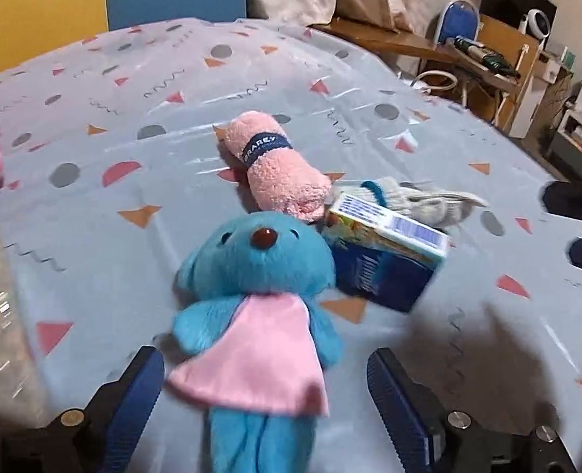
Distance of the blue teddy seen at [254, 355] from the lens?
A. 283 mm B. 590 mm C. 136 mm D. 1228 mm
C
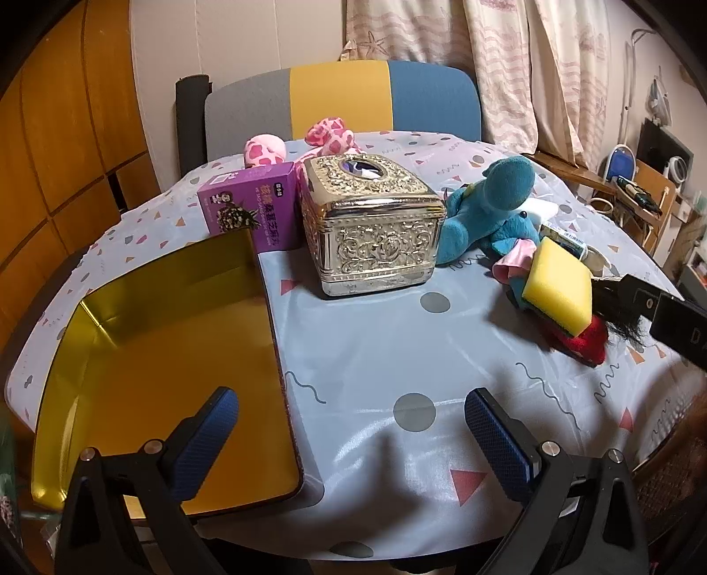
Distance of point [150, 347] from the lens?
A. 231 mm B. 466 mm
A
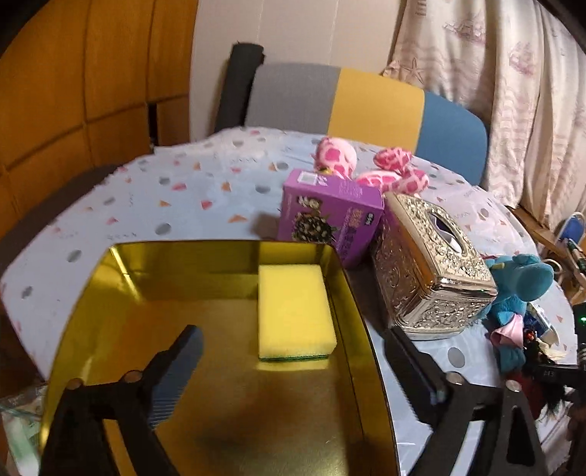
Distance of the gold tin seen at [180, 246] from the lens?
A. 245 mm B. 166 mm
A
